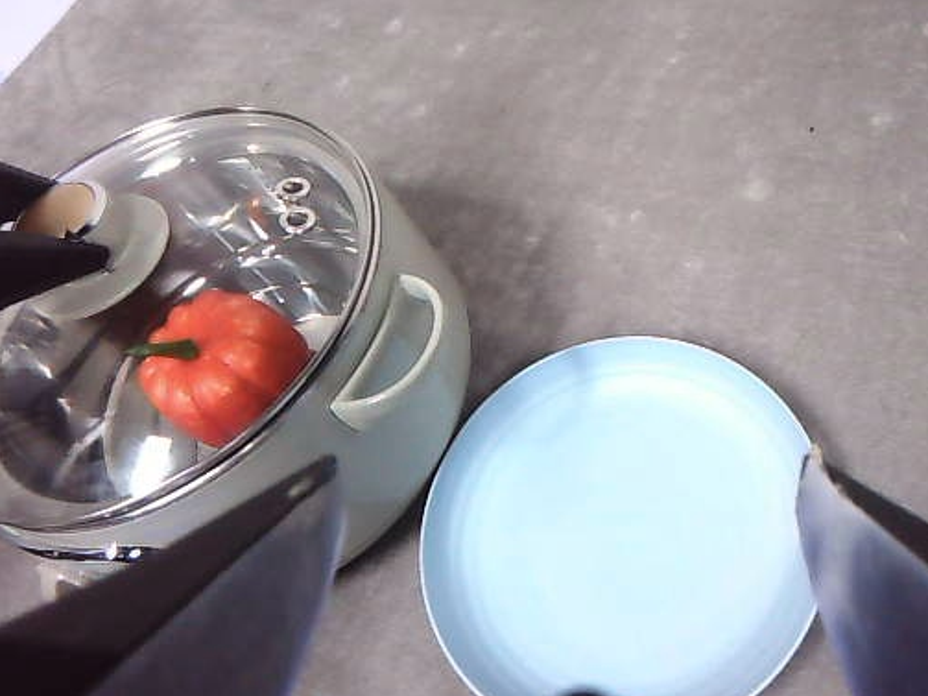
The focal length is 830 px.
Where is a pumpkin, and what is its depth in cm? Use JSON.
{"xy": [222, 360], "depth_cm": 40.9}
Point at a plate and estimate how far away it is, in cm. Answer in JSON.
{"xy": [613, 523], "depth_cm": 41.9}
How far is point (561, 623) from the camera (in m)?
0.399
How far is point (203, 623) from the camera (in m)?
0.087
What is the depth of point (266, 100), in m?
0.698
